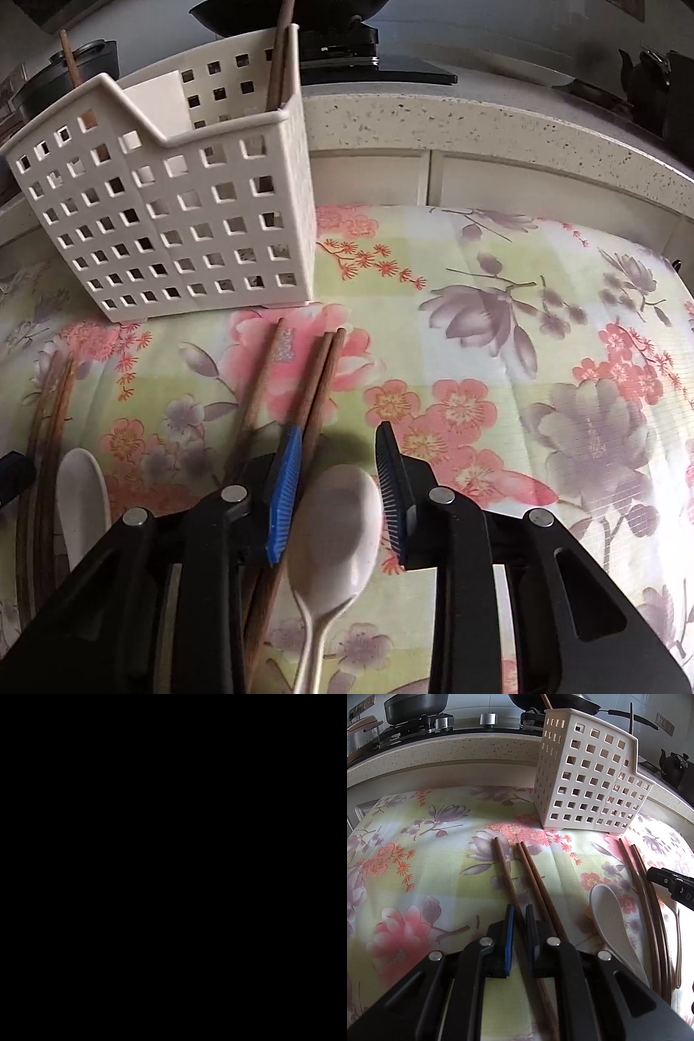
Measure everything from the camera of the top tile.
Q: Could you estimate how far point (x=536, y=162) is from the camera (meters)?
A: From where the picture was taken, point (x=536, y=162) is about 0.174 meters away.
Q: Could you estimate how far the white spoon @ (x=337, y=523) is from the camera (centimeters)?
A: In this image, the depth of the white spoon @ (x=337, y=523) is roughly 9.8 centimeters.
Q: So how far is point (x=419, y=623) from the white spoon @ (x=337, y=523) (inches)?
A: distance from point (x=419, y=623) to the white spoon @ (x=337, y=523) is roughly 2.1 inches
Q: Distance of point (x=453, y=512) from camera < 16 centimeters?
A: yes
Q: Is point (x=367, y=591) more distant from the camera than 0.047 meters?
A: yes
